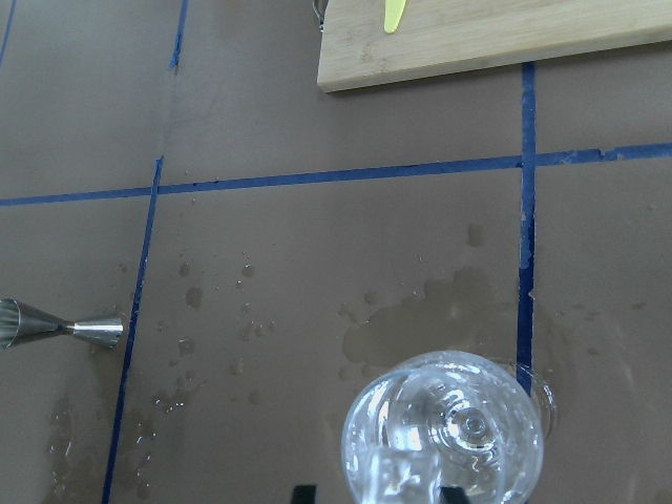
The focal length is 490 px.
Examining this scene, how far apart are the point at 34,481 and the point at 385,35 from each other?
613 millimetres

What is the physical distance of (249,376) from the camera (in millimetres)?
449

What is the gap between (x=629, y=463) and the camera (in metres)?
0.308

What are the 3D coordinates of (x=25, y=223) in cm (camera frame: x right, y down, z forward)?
(-42.5, -3.7, 66.1)

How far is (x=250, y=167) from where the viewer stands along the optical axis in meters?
0.500

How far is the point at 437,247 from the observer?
1.292 ft

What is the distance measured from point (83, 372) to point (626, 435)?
0.532 metres

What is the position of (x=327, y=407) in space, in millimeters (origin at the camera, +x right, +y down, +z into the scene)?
(-9, 133, 409)

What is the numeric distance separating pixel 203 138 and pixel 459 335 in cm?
35.1

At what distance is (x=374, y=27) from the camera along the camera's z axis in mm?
445

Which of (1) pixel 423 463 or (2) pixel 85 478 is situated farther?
(2) pixel 85 478

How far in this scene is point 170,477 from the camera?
0.467 meters

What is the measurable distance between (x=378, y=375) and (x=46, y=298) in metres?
0.453

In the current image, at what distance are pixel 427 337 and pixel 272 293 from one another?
0.154 meters

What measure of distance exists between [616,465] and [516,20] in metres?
0.332

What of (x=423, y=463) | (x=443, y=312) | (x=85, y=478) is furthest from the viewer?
(x=85, y=478)

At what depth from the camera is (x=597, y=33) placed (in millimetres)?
355

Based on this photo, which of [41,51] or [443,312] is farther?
[41,51]

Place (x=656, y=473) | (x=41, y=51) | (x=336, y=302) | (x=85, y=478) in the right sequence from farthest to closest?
1. (x=41, y=51)
2. (x=85, y=478)
3. (x=336, y=302)
4. (x=656, y=473)

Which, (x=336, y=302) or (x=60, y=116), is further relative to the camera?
(x=60, y=116)

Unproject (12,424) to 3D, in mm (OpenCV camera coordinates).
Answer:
(-397, 213, 589)

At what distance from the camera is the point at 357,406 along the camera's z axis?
0.652 feet

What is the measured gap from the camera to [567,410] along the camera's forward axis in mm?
330
